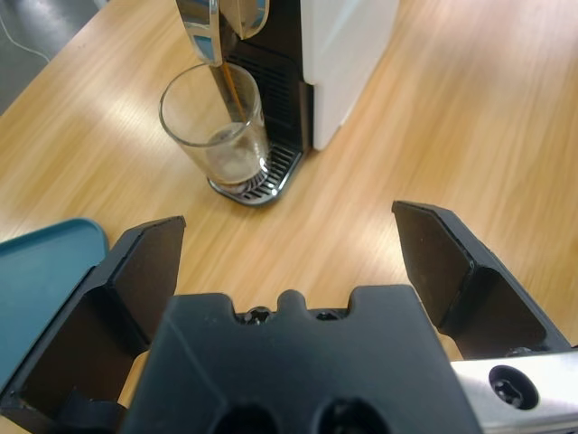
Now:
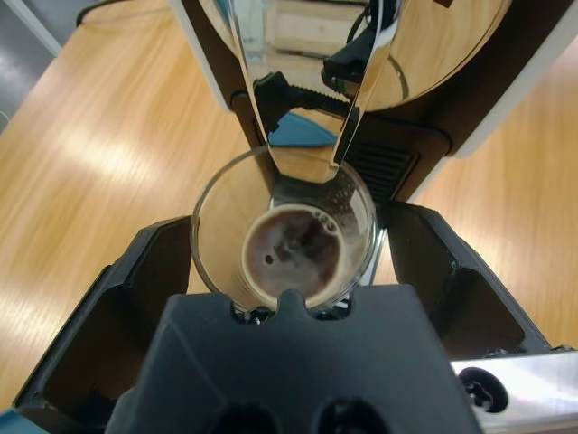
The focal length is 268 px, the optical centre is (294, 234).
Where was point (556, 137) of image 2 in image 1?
[454, 115]
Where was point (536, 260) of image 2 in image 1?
[407, 194]
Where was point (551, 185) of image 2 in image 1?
[437, 147]
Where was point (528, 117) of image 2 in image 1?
[438, 98]
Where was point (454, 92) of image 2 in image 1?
[285, 35]
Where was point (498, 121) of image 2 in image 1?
[310, 53]
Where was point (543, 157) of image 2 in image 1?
[438, 128]
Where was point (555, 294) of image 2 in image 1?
hidden
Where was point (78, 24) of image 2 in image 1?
out of view
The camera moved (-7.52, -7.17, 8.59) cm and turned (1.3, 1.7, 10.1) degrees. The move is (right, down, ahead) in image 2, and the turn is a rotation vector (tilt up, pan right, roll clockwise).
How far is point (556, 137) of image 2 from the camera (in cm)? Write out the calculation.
Same point in image 1: (454, 115)
Lens distortion: too large to triangulate
Depth by eye ≈ 21.5 cm
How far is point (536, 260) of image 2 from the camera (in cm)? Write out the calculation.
Same point in image 1: (407, 194)
Lens distortion: small
With the camera's turn undone = (407, 194) rotated by (-1.3, -1.7, -10.1) degrees = (389, 182)
Parallax in x = 389 - 536 = -147 px
Pixels from centre = 389 - 294 = 95 px
Depth = (focal length × move right - pixels from centre × move ahead) / parallax = (268 × (-7.52) - 95 × 8.59) / (-147) = (-2015.36 - 816.05) / (-147) = -2831.41 / (-147) = 19.3 cm
